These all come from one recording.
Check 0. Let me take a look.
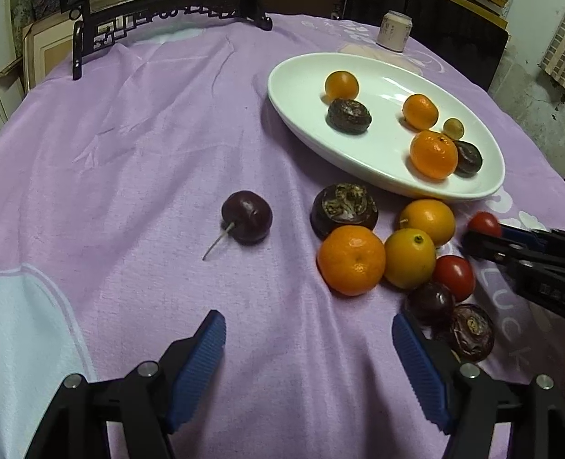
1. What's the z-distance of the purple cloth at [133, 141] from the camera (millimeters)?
212
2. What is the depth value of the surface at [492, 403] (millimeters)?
49
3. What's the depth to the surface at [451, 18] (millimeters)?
971
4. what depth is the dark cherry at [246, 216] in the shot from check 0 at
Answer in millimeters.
161
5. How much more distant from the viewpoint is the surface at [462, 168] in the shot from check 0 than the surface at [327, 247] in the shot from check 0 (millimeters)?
74
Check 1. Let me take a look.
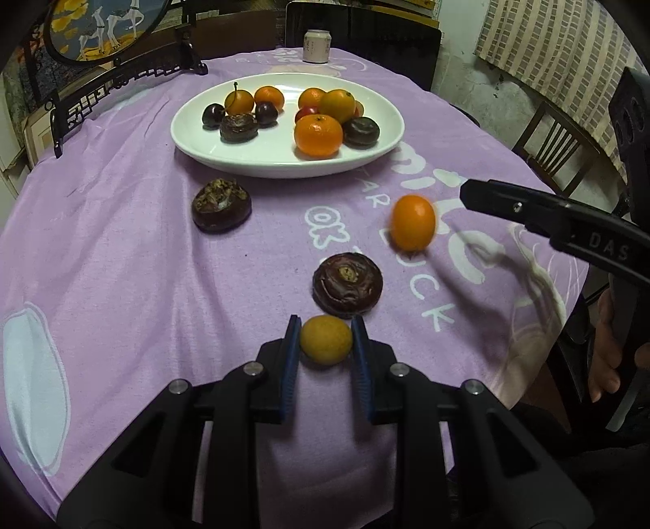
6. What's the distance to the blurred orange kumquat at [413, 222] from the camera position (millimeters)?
163
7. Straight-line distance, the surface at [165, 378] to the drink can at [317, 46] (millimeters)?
653
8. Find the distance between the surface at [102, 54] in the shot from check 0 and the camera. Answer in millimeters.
370
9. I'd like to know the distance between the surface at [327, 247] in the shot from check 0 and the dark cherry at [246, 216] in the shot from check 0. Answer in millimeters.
49
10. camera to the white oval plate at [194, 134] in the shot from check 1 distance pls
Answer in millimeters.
216
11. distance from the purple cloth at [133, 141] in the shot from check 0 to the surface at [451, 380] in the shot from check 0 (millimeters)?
262
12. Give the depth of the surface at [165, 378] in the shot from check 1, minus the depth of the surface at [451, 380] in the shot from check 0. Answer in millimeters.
45
